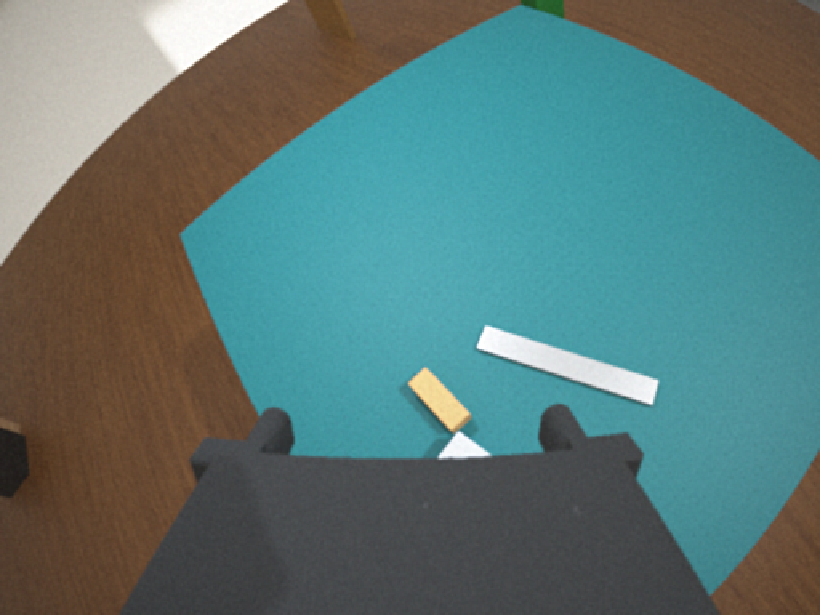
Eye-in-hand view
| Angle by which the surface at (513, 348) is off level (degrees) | 1 |
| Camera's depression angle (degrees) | 60 |
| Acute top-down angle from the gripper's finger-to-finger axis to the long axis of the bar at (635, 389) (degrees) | 26 |
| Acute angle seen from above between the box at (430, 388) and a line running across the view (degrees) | 50 |
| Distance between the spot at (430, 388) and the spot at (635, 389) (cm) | 20 |
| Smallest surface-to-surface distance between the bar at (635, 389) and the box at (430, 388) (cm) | 5 |
